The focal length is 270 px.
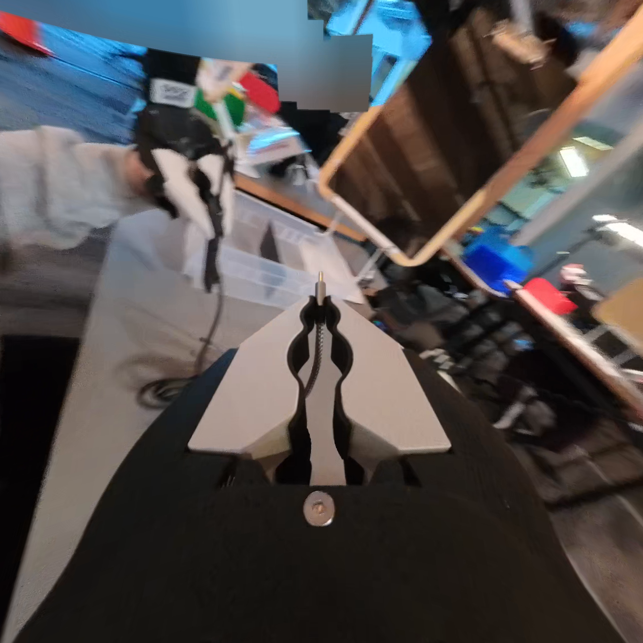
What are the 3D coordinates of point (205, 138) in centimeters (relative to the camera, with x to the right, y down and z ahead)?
(-12.7, -20.0, 29.5)

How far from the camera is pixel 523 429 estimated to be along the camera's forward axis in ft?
7.161

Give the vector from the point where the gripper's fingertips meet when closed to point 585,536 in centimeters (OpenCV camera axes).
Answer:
(181.4, 149.3, 170.2)

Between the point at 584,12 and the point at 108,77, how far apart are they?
461.0cm

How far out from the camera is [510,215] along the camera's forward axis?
3.906m

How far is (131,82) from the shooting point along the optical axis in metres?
2.887

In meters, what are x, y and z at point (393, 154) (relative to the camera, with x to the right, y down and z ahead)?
(0.165, -0.385, 0.620)

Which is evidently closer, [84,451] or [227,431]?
[227,431]

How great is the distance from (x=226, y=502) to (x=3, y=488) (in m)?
0.442

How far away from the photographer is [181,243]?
500mm

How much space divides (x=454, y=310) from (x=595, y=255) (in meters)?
1.635

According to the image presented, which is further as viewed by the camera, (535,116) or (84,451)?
(535,116)

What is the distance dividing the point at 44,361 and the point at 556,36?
2.599 meters

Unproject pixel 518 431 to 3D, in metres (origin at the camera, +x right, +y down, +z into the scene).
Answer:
(1.567, 0.873, 2.141)

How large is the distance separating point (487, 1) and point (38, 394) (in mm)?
1038

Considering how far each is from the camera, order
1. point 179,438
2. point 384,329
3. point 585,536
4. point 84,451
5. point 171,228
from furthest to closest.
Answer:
point 585,536 → point 384,329 → point 171,228 → point 84,451 → point 179,438

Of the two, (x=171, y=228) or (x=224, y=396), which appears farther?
(x=171, y=228)

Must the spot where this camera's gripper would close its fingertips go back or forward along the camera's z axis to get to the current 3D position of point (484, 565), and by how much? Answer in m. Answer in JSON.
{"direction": "back", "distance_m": 0.110}

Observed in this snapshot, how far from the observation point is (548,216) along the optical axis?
10.969 ft

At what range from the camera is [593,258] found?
118.11 inches

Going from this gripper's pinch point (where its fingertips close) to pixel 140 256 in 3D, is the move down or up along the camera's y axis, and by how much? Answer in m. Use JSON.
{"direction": "up", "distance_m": 0.089}

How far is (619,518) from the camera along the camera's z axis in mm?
2311

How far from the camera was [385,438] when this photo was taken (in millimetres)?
66

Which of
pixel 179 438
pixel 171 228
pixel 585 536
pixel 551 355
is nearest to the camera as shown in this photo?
pixel 179 438

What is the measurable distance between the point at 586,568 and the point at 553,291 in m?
1.704

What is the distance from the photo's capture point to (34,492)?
0.307m

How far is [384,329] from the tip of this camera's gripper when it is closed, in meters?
0.506
